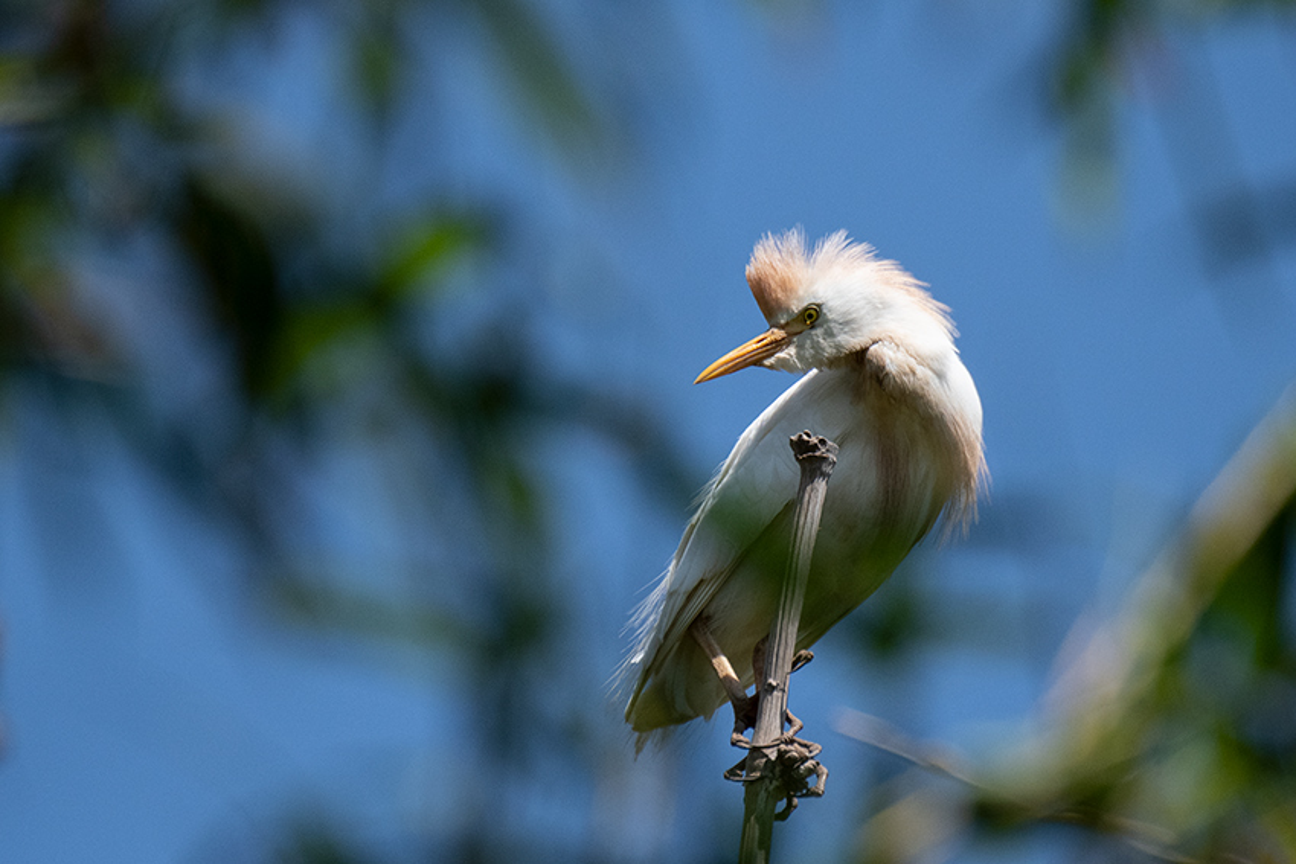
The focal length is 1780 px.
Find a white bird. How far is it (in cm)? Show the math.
Pixel: (869, 486)
Edge pixels: (641, 742), (915, 281)
Size in the image = √((915 - 641)² + (742 - 281)²) = 536 px
Real size ≈ 29.0 cm
Distance from the camera = focal length · real size / size in the image = 1780 · 29.0 / 536 = 96.3 cm
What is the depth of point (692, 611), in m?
0.952
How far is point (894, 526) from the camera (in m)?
0.959
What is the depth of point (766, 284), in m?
0.962
